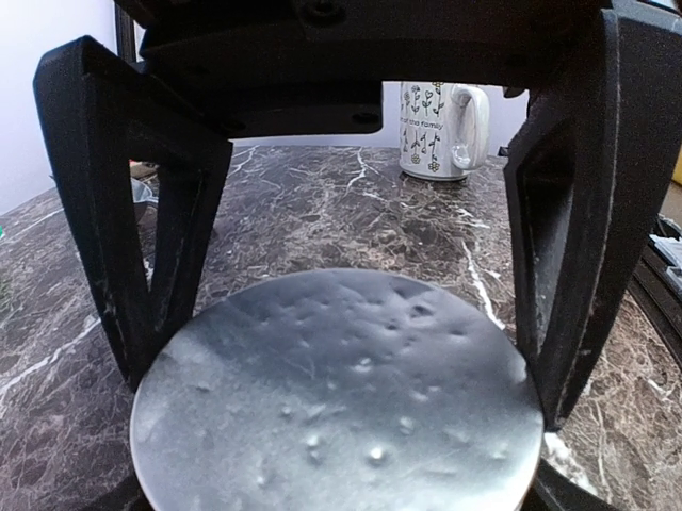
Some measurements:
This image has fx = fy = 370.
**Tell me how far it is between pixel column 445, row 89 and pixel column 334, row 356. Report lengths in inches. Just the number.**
13.3

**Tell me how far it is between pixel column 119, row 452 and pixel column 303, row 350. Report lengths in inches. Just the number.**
4.0

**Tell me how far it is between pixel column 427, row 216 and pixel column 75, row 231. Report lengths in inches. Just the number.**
11.0

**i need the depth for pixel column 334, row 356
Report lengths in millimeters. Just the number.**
73

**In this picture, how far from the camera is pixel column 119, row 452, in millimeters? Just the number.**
112

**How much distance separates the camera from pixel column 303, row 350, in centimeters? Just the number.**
7.5

